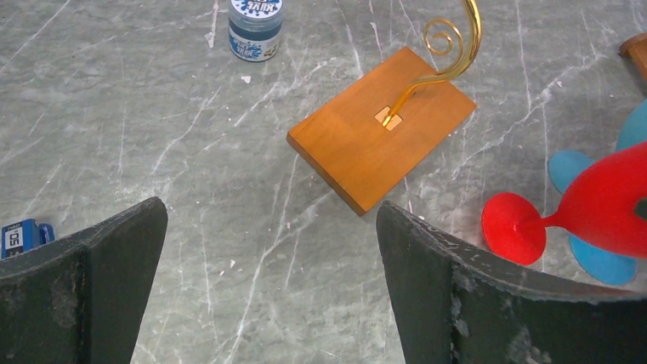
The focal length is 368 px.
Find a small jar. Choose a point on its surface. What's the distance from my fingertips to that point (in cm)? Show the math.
Where the fingertips would meet: at (271, 205), depth ≈ 14.9 cm
Small jar: at (254, 20), depth ≈ 40.5 cm
Ahead = object depth - fingertip depth = 40.5 - 14.9 = 25.6 cm
Right of the fingertips ≈ -2.8 cm
Down from the fingertips ≈ -17.4 cm
Straight-line distance = √(ahead² + right² + down²) = √(25.6² + (-2.8)² + (-17.4)²) = 31.1 cm
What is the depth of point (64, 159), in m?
0.378
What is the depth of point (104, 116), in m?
0.405
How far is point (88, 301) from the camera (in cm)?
9.1
